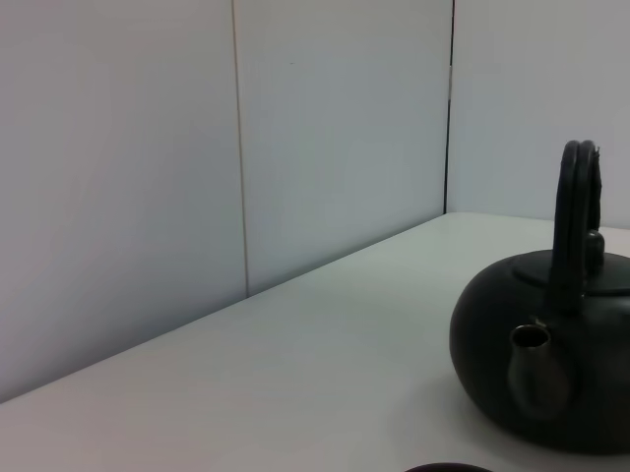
Q1. Quick one: depth of the teapot? Measure in metres. Answer in JSON.
A1. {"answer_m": 0.253}

Q2. What's the z-distance of the spot at 61,325 from the camera? Measure in metres. Answer in JSON.
A2. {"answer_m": 0.430}

